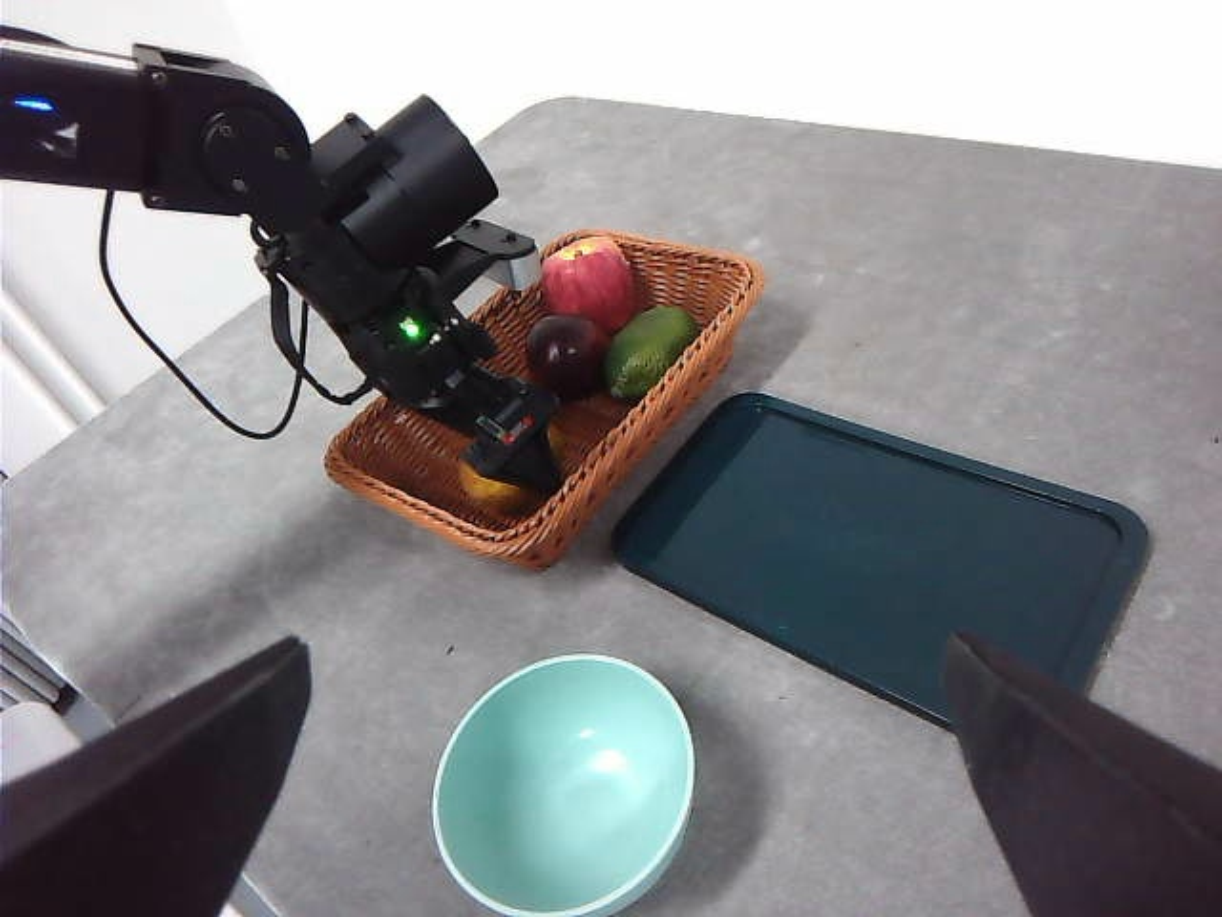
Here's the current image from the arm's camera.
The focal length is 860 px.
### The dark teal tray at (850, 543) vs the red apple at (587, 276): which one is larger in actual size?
dark teal tray

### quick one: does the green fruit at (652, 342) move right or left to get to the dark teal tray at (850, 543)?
right

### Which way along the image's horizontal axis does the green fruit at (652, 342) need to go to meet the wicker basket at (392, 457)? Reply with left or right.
left

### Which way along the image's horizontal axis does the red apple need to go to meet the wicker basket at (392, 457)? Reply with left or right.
left

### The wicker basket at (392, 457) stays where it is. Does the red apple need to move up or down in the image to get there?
down

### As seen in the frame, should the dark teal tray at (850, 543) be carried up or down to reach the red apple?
up

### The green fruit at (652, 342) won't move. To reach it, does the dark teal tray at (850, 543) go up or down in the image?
up

